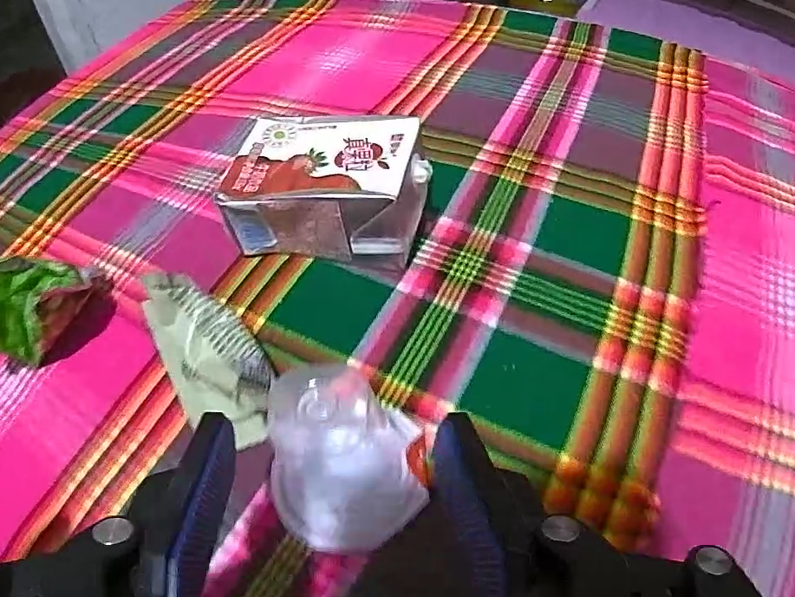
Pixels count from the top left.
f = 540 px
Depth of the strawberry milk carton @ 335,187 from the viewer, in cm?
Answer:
About 18.2 cm
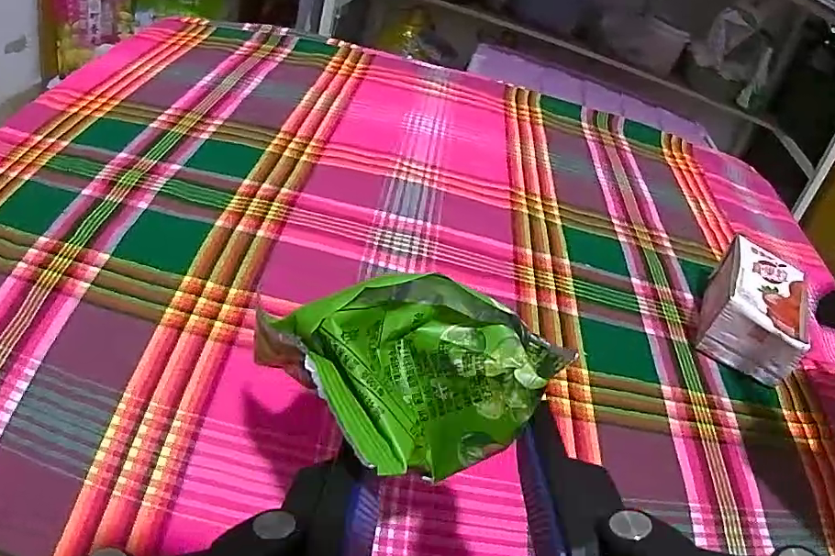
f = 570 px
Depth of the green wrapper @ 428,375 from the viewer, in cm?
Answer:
About 10.3 cm
